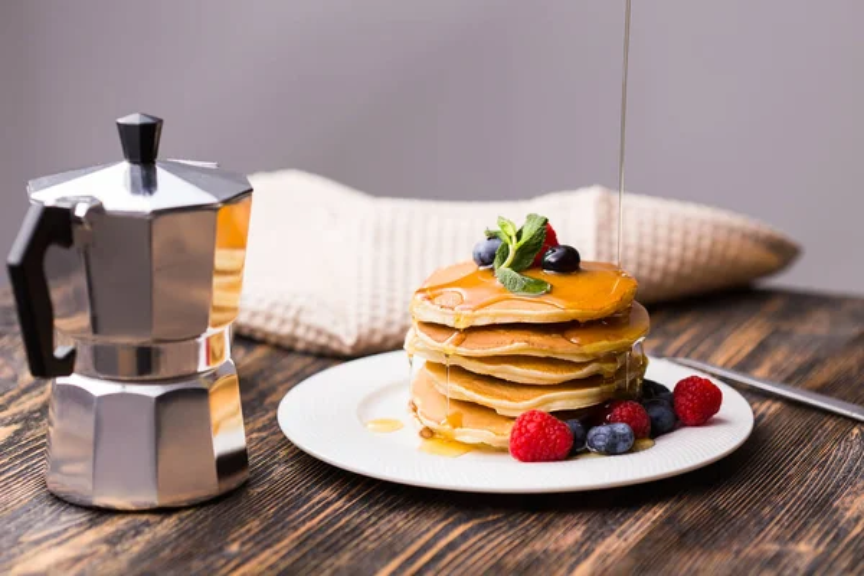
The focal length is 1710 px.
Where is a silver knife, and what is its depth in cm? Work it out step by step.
Pixel: (779, 389)
Endpoints: (668, 357), (863, 414)
Apparent span = sqrt((863 - 668)^2 + (414 - 357)^2) = 203 px
Actual span ≈ 9.2 cm
Distance = focal length * actual span / apparent span = 1710 * 9.2 / 203 = 77.5 cm
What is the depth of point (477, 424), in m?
0.705
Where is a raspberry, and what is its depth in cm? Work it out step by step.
Pixel: (540, 438)
Endpoints: (510, 435), (572, 441)
Apparent span = sqrt((572 - 510)^2 + (441 - 435)^2) = 62 px
Actual span ≈ 2.5 cm
Distance = focal length * actual span / apparent span = 1710 * 2.5 / 62 = 69.0 cm
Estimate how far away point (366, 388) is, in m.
0.772
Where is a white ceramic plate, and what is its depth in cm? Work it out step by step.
Pixel: (399, 455)
Endpoints: (278, 416), (732, 451)
Apparent span = sqrt((732 - 278)^2 + (451 - 416)^2) = 455 px
Actual span ≈ 18.4 cm
Distance = focal length * actual span / apparent span = 1710 * 18.4 / 455 = 69.2 cm
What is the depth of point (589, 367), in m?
0.702
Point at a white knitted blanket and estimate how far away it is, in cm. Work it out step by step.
Pixel: (401, 244)
Endpoints: (249, 265), (789, 239)
Apparent span = sqrt((789 - 249)^2 + (265 - 239)^2) = 541 px
Actual span ≈ 29.5 cm
Distance = focal length * actual span / apparent span = 1710 * 29.5 / 541 = 93.2 cm
